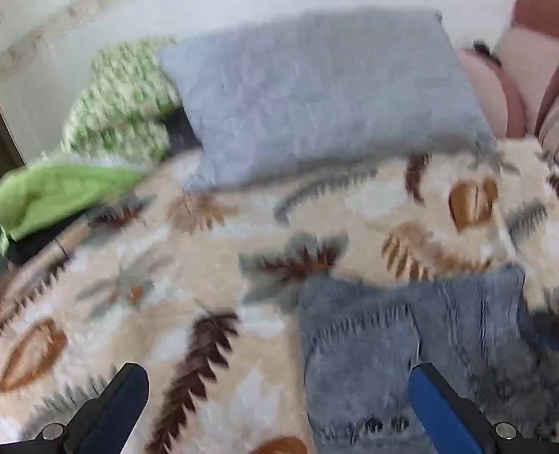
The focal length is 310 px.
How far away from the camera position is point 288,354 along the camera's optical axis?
297 millimetres

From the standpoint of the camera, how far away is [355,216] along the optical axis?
46.4 cm

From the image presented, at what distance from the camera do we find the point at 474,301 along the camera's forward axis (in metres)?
0.25

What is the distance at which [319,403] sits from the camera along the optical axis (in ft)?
0.75

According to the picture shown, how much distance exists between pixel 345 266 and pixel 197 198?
0.999 ft

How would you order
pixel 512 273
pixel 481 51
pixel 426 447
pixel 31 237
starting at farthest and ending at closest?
pixel 481 51 → pixel 31 237 → pixel 512 273 → pixel 426 447

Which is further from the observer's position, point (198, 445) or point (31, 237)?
point (31, 237)

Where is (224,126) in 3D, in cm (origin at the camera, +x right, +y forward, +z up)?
(-10.0, 54.6, 18.8)

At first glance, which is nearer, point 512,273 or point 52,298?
point 512,273

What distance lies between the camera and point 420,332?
0.25 metres

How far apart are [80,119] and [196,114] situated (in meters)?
0.26

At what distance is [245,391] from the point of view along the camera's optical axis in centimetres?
26.8

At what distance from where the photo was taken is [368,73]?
21.28 inches

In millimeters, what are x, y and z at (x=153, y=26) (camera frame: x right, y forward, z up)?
(-376, 748, 640)

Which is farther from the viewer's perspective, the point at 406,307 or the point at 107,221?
the point at 107,221

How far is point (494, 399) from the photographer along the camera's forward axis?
18.8 centimetres

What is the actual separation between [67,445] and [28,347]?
43.7 centimetres

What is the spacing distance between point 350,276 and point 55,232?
1.812 feet

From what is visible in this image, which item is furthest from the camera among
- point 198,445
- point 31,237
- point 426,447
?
point 31,237

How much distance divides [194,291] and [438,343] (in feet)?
0.96

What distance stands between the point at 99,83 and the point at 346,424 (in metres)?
0.80

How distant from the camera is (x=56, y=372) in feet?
0.95

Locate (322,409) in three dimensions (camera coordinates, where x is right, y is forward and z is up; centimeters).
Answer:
(3.8, 22.6, -15.2)
